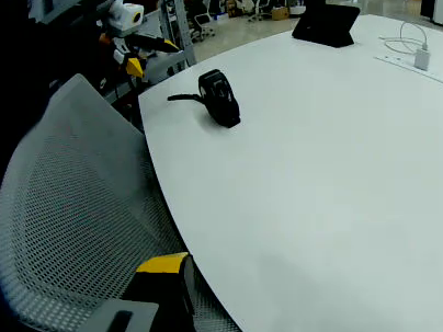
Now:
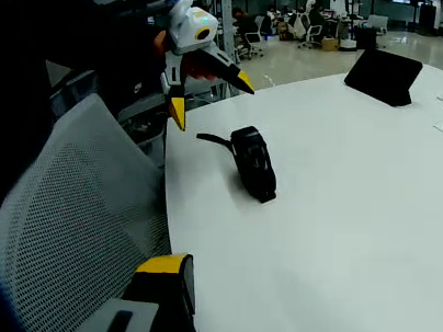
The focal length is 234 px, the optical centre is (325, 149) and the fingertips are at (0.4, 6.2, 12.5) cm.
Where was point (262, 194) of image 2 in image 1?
[229, 121]
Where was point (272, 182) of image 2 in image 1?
[236, 110]
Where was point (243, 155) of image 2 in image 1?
[210, 90]
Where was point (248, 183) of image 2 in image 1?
[216, 115]
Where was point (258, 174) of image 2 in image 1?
[224, 105]
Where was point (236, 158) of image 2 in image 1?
[204, 101]
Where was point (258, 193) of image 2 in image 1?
[225, 121]
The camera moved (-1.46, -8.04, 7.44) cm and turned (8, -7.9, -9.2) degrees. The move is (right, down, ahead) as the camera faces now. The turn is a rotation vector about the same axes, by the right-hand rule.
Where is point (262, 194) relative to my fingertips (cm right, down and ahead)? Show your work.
Same point in image 1: (229, 121)
Lens distortion: too large to triangulate
Depth ≈ 31.9 cm
Right of the camera ≈ -8.9 cm
Down from the camera ≈ 6.4 cm
Offset = (right, down, depth) − fingertips = (-8.9, 6.4, 31.9) − (0.4, 6.2, 12.5) = (-9.3, 0.2, 19.4) cm
Between the fingers? no
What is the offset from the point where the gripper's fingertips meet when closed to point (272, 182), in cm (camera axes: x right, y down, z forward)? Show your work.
Same point in image 1: (236, 110)
Lens distortion: too large to triangulate
Depth ≈ 32.4 cm
Right of the camera ≈ -7.5 cm
Down from the camera ≈ 4.6 cm
Offset = (right, down, depth) − fingertips = (-7.5, 4.6, 32.4) − (0.4, 6.2, 12.5) = (-7.9, -1.6, 19.9) cm
Between the fingers? no
